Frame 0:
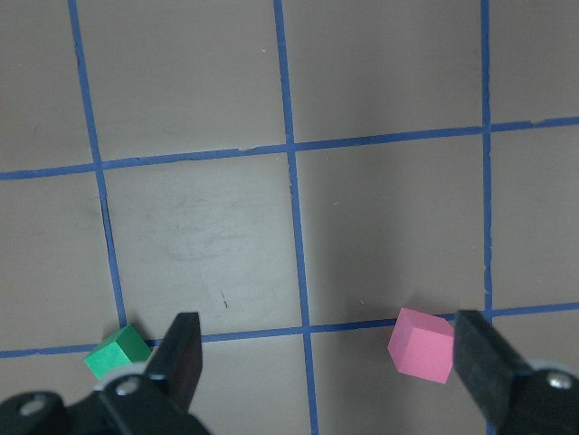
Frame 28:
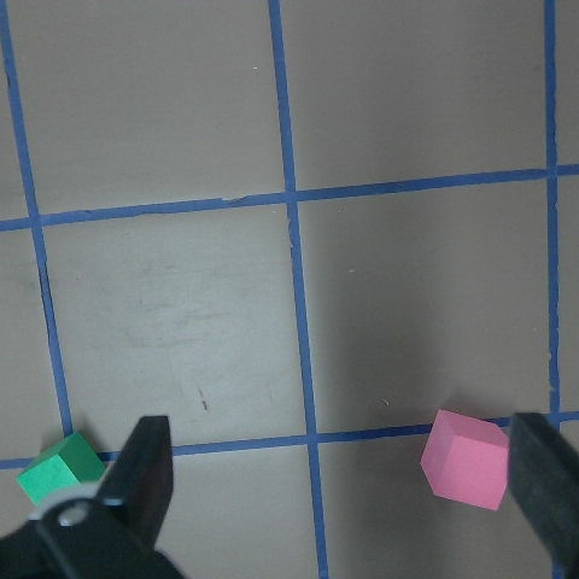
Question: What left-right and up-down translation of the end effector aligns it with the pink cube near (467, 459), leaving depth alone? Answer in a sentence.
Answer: Go 128 mm right and 177 mm down.

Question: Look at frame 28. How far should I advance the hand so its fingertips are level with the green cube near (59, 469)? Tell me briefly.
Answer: Close to 313 mm.

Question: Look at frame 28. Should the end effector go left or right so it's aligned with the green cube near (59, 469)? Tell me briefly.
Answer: Left, I think.

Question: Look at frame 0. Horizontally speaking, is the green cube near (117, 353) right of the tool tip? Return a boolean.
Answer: False

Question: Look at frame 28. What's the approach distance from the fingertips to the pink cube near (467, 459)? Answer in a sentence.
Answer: I'd say 306 mm.

